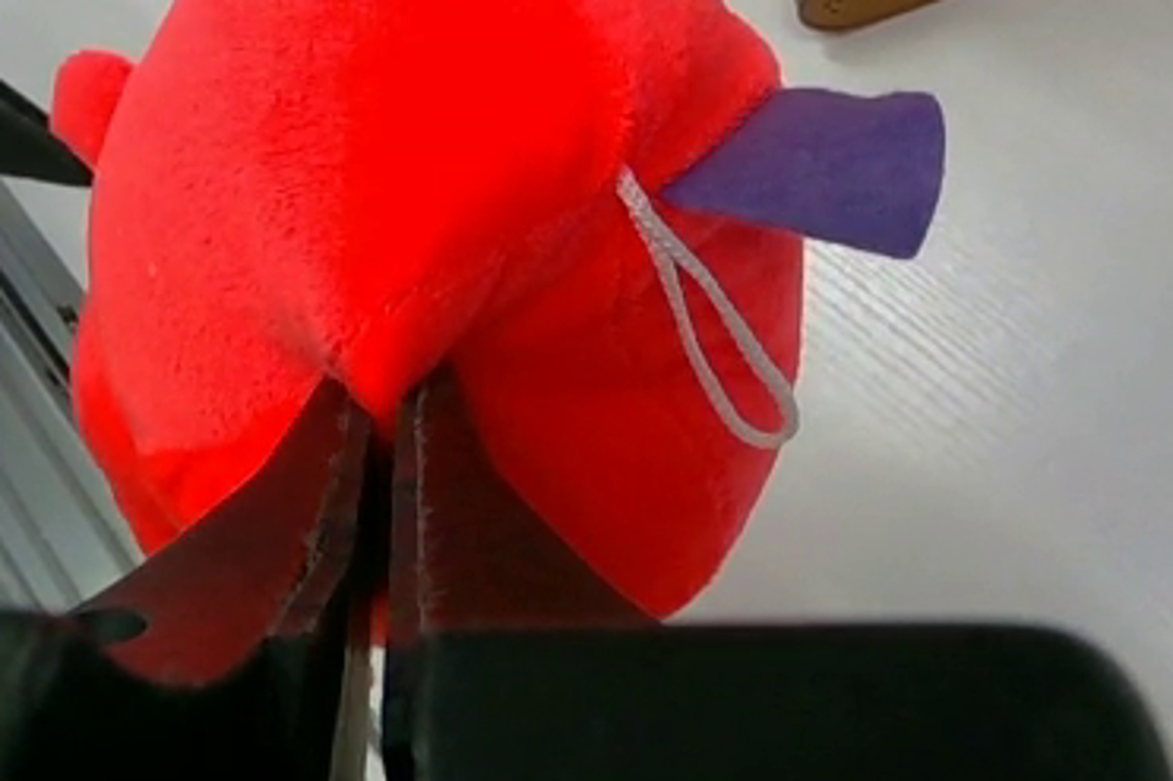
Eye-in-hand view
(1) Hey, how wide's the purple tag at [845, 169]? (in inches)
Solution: 1.0 inches
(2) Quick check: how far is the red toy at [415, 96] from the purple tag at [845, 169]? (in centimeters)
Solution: 5.1 centimeters
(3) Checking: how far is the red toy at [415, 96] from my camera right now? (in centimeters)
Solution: 14.5 centimeters
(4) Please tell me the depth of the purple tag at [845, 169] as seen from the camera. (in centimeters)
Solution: 14.6 centimeters
